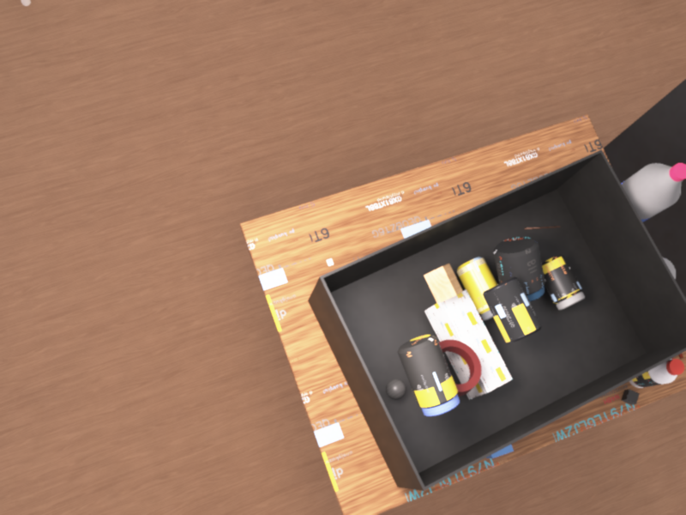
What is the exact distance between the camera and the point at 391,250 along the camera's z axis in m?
1.48

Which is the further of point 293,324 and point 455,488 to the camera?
point 455,488

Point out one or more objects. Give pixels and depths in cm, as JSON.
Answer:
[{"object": "jar", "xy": [561, 282], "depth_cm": 164.3}, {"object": "can", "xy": [512, 311], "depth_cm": 152.1}]

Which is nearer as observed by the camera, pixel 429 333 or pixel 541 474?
pixel 429 333

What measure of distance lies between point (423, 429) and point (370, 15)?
5.715 feet

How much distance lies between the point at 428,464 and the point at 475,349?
24.2cm

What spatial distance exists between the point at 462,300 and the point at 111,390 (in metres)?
1.29

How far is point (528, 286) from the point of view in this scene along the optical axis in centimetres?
158.4

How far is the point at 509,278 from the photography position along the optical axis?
158.7 cm

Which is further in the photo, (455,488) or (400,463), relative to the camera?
(455,488)

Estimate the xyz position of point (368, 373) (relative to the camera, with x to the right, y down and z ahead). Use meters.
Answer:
(0.043, 0.198, 1.388)

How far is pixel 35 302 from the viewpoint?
247.6 centimetres

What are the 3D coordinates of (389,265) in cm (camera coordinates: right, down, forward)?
(9.6, 1.7, 166.6)

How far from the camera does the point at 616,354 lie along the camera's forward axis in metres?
1.69

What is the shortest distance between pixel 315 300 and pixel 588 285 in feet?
1.95

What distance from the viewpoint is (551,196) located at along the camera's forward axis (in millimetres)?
1754

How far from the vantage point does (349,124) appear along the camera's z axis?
2757 millimetres

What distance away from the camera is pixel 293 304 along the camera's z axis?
5.327ft
